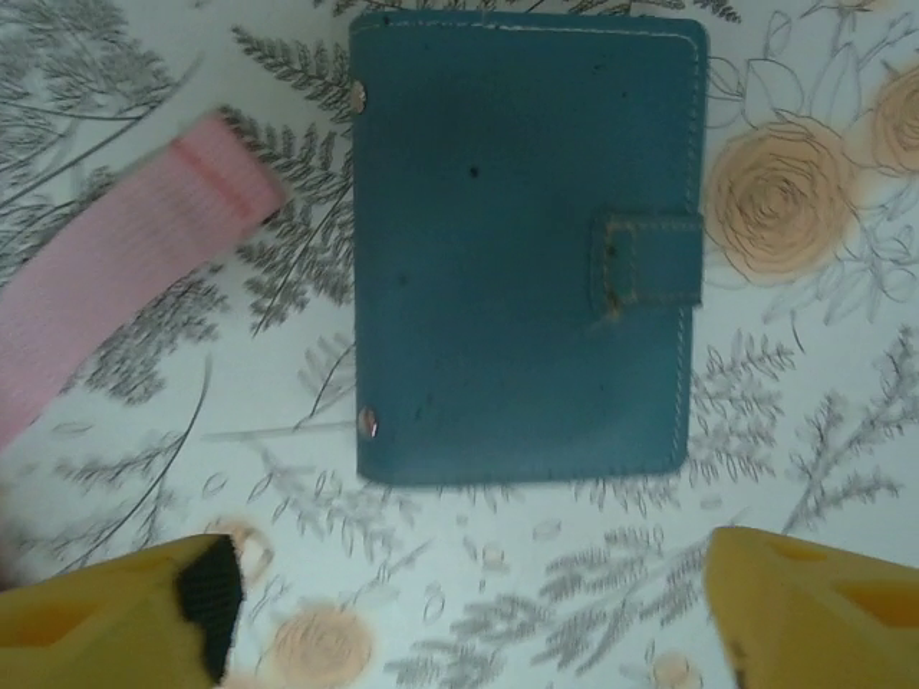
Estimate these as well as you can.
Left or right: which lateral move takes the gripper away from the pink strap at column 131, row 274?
Right
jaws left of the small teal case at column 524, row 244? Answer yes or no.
Yes
